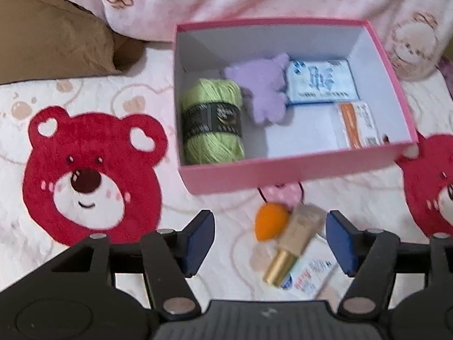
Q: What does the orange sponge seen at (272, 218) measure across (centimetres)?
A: From the image, the width of the orange sponge seen at (272, 218) is estimated at 4.0 cm.
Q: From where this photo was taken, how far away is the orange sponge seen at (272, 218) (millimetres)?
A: The camera sees the orange sponge seen at (272, 218) at a depth of 366 mm.
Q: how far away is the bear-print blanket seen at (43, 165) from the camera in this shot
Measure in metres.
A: From where the picture was taken, the bear-print blanket seen at (43, 165) is about 0.366 m away.
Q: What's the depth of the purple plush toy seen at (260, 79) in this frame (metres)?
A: Relative to the camera, the purple plush toy seen at (260, 79) sits at a depth of 0.434 m.
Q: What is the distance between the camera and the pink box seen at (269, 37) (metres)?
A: The z-distance from the camera to the pink box seen at (269, 37) is 0.426 m.
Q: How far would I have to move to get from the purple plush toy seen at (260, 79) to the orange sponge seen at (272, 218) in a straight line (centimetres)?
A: The 3D distance between the purple plush toy seen at (260, 79) and the orange sponge seen at (272, 218) comes to 19.6 cm.
